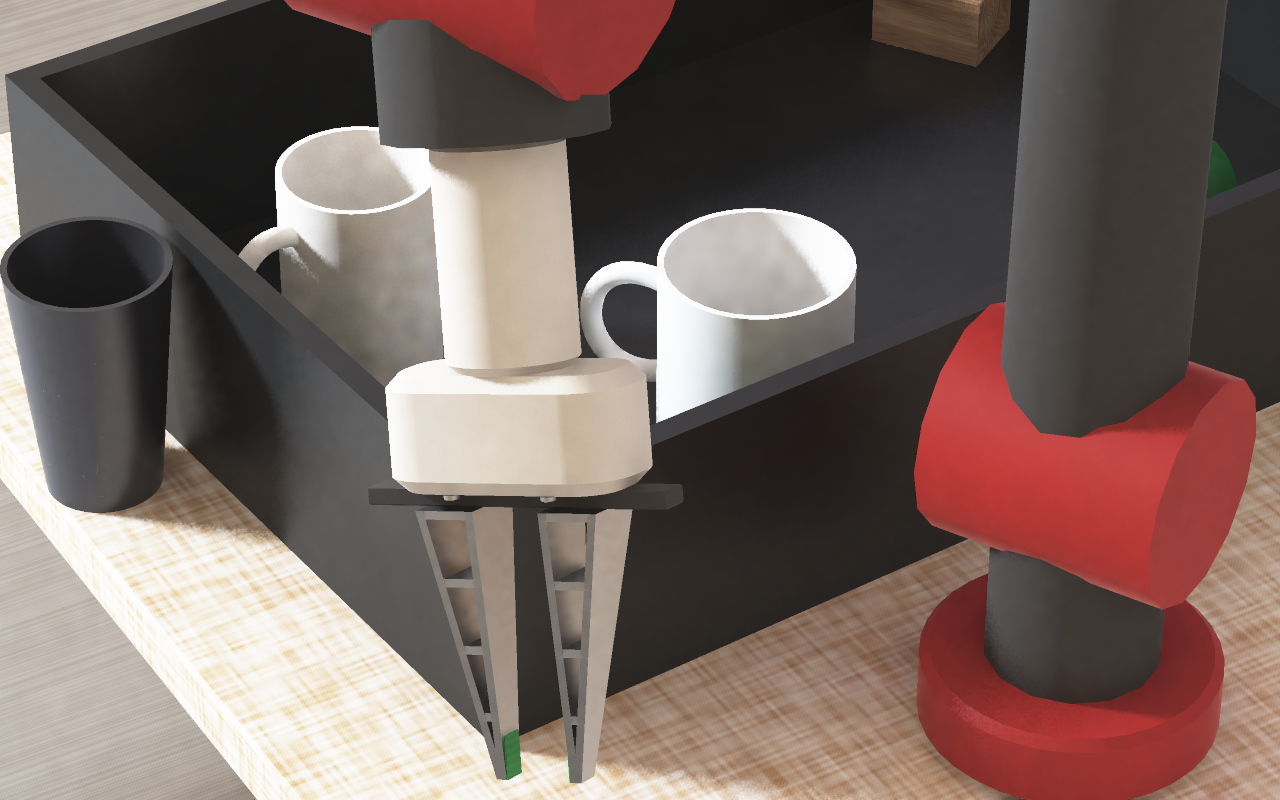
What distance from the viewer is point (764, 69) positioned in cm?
224.0

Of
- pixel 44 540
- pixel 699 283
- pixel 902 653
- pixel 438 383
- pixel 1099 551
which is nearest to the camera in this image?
pixel 438 383

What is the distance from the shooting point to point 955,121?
2.200 m

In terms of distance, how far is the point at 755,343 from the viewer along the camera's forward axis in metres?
1.913

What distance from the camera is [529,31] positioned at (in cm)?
132.5

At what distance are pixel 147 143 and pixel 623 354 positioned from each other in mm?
254

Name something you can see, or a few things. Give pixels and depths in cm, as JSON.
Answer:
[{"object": "cup", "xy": [94, 355], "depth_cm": 188.4}]

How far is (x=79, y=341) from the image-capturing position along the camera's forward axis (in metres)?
1.879

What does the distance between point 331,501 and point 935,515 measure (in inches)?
10.66

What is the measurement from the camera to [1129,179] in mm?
1644

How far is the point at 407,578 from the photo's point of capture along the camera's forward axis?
1830 millimetres

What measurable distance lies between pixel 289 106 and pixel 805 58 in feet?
0.953

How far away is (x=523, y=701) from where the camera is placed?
1811mm

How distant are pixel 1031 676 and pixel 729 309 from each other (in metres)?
0.293

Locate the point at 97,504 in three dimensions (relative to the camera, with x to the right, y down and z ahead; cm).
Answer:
(-23.7, 4.6, 194.0)

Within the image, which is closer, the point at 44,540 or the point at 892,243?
the point at 892,243

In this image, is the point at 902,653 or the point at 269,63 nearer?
the point at 902,653

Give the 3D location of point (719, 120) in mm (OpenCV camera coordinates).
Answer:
(39, -138, 2201)
